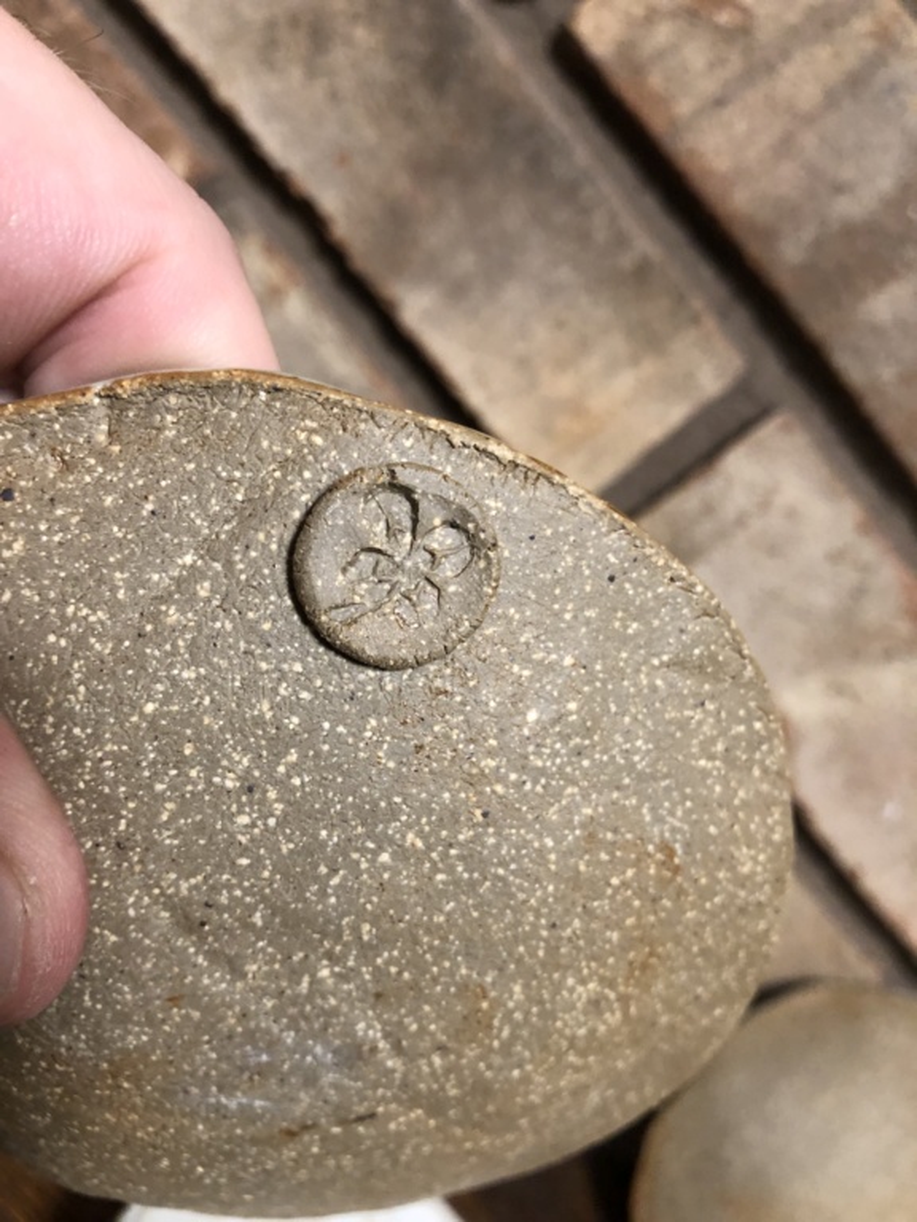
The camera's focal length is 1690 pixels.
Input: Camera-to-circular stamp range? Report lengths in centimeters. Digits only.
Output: 12.5
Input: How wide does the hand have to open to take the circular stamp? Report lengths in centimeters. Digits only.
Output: 1.5
